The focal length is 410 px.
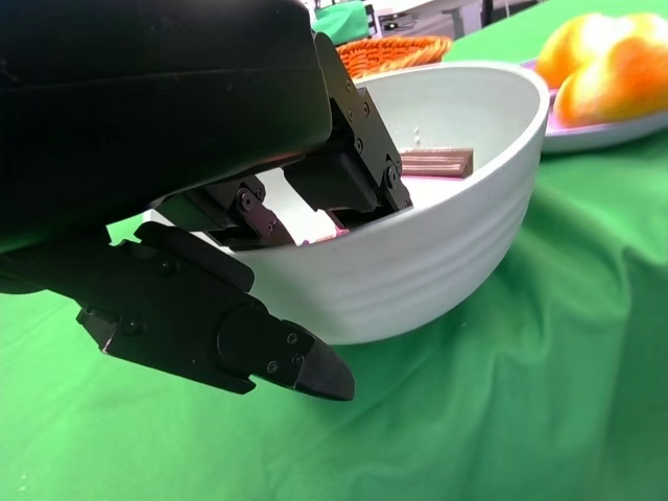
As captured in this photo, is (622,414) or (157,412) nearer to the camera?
(622,414)

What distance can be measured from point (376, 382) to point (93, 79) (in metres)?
0.17

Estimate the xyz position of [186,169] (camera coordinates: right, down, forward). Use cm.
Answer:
(-2.8, -1.5, 7.4)

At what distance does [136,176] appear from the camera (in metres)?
0.07

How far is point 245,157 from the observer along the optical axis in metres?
0.08

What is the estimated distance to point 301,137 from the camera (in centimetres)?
9.4

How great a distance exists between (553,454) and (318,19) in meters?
0.98

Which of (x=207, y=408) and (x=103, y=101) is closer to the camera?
(x=103, y=101)

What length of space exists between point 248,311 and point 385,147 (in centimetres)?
8.1

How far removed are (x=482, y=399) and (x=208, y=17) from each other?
0.17m

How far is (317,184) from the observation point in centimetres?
14.6

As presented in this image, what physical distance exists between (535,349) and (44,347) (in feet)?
1.08

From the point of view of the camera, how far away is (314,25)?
887 millimetres

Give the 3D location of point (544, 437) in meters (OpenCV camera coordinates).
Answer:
(0.078, 0.072, 0.155)

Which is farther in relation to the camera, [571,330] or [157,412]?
[157,412]

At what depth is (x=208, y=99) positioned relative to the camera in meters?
0.07

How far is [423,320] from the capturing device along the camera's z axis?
165 millimetres

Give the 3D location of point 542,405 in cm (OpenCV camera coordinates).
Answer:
(8.3, 6.3, 16.6)

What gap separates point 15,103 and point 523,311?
0.20m

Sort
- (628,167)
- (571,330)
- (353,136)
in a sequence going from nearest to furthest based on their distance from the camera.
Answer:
(353,136)
(571,330)
(628,167)

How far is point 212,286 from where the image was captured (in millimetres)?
106

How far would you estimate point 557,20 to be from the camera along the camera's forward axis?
59.6 cm

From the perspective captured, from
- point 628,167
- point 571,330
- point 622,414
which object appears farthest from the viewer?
point 628,167
